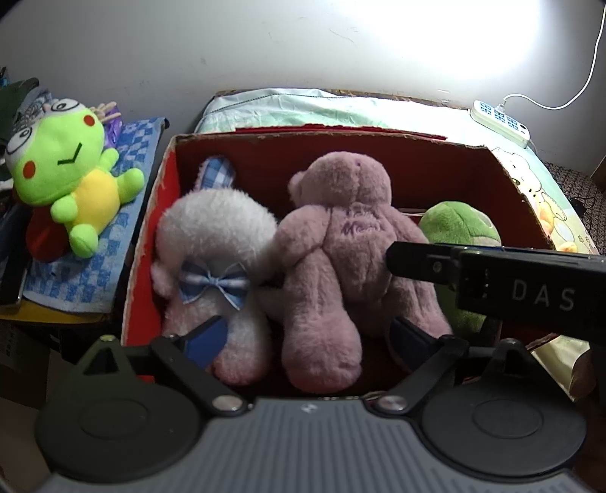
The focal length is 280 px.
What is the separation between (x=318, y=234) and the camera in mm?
152

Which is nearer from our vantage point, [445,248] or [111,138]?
[445,248]

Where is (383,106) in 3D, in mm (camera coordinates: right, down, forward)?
(144, -295, 504)

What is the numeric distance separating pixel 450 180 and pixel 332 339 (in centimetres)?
22.3

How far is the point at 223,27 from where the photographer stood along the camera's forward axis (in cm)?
40.0

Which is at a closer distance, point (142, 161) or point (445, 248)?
point (445, 248)

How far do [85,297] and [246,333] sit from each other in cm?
25.2

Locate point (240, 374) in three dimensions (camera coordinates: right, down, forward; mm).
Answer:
(-40, 67, 142)

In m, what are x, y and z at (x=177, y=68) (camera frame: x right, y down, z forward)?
(-0.281, -0.384, 0.449)

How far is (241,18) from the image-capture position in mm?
391

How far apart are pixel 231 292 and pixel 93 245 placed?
24.1 centimetres

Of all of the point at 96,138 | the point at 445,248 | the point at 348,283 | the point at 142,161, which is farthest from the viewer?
the point at 142,161

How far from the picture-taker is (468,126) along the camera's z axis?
1.700 feet

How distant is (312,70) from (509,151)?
0.475 meters

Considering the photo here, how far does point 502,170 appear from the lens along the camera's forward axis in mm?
213

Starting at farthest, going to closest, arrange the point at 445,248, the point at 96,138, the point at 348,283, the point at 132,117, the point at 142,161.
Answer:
1. the point at 132,117
2. the point at 142,161
3. the point at 96,138
4. the point at 348,283
5. the point at 445,248

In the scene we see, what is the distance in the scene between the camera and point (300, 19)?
1.351 feet

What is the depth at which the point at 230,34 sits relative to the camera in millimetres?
415

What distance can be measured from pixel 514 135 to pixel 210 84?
720mm

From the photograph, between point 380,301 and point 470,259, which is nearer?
point 470,259

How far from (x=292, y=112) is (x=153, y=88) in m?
0.332

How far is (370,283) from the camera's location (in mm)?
147

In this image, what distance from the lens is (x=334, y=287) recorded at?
0.469 feet
